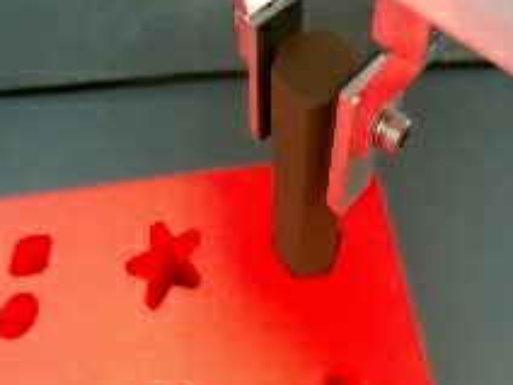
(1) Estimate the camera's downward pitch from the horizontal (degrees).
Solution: ~48°
